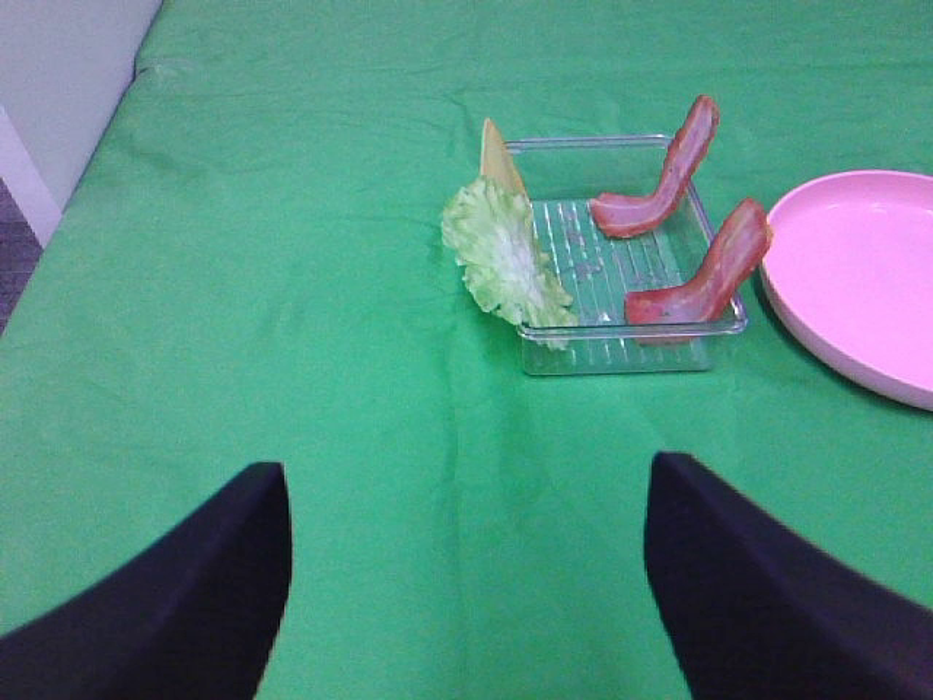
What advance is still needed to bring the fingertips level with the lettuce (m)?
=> 0.308 m
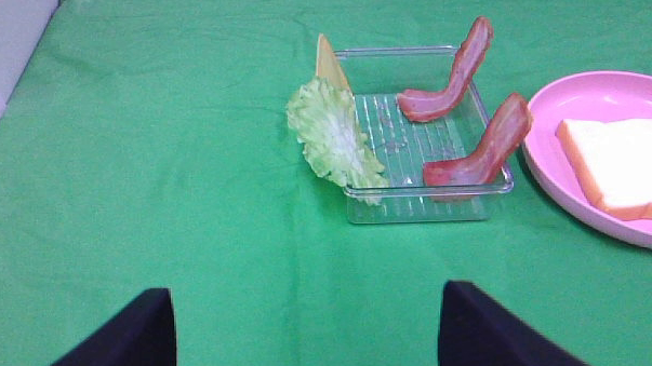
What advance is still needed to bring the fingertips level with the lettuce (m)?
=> 0.305 m
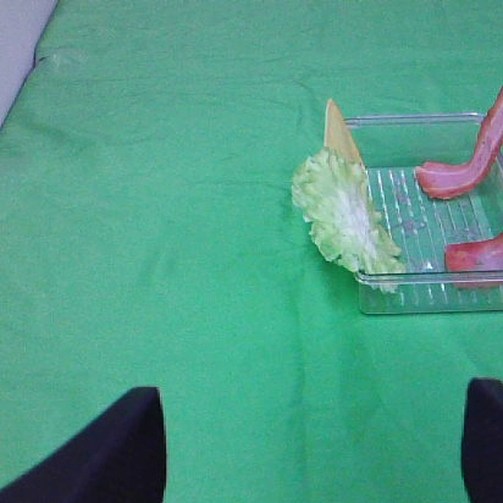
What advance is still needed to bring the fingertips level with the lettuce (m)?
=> 0.305 m
